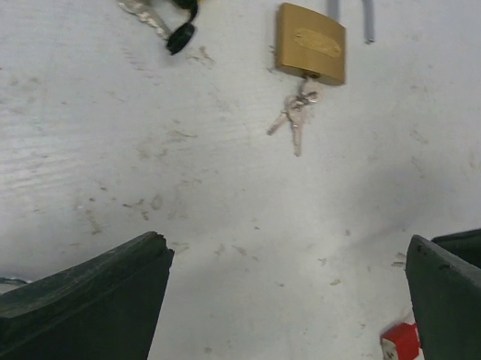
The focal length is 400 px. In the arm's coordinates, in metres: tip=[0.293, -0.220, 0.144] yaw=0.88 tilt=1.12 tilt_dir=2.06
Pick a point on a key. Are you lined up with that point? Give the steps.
Key: pixel (132, 0)
Spot straight below the gripper: (162, 236)
Error right in the picture ≈ -0.027 m
Error up in the picture ≈ 0.149 m
Picture right, in the arm's axes = (cos(yaw), sin(yaw)) = (cos(0.88), sin(0.88)) = (0.637, 0.771)
Picture up, in the arm's axes = (-sin(yaw), cos(yaw)) = (-0.771, 0.637)
Move = error right × picture right + error up × picture up = -0.027 × (0.637, 0.771) + 0.149 × (-0.771, 0.637) = (-0.132, 0.074) m
Goal = tip + move = (0.293, -0.220) + (-0.132, 0.074) = (0.161, -0.146) m
Distance to move = √((-0.132)² + 0.074²) = 0.151 m
Lined up (within 0.02 m)? 0.151 ≥ 0.02, so no
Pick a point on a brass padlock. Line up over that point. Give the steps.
Brass padlock: pixel (312, 35)
Spot straight below the gripper: (162, 236)
Error right in the picture ≈ 0.105 m
Error up in the picture ≈ 0.160 m
Picture right, in the arm's axes = (cos(yaw), sin(yaw)) = (cos(0.88), sin(0.88)) = (0.637, 0.771)
Picture up, in the arm's axes = (-sin(yaw), cos(yaw)) = (-0.771, 0.637)
Move = error right × picture right + error up × picture up = 0.105 × (0.637, 0.771) + 0.160 × (-0.771, 0.637) = (-0.056, 0.183) m
Goal = tip + move = (0.293, -0.220) + (-0.056, 0.183) = (0.237, -0.037) m
Distance to move = √((-0.056)² + 0.183²) = 0.191 m
Lined up before the move (within 0.02 m)? 0.191 ≥ 0.02, so no
